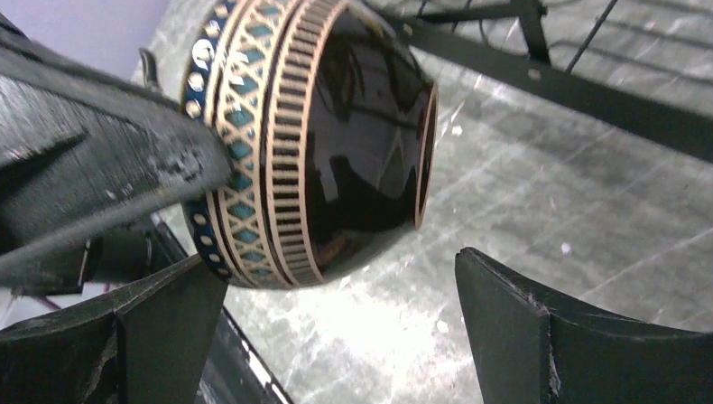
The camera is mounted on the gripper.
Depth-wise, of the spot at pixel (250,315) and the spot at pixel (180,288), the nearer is the spot at pixel (180,288).
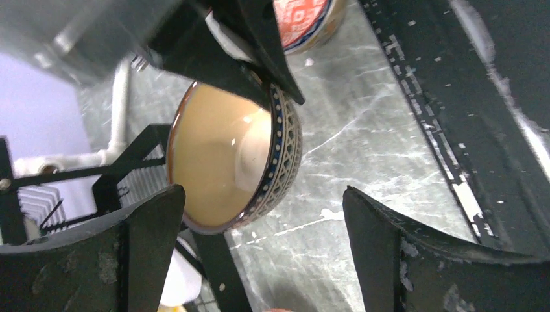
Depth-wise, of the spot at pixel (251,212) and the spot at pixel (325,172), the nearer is the spot at pixel (251,212).
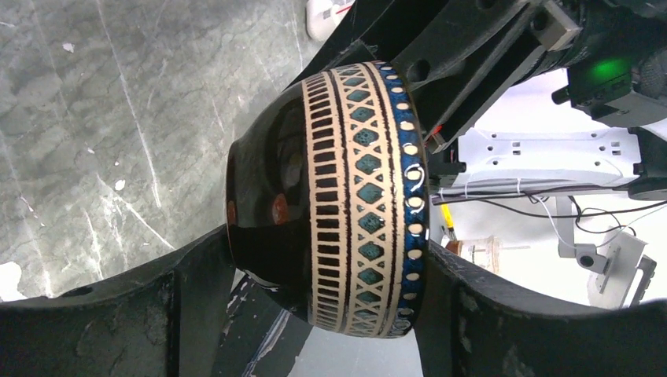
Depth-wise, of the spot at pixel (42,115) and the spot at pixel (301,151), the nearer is the spot at pixel (301,151).
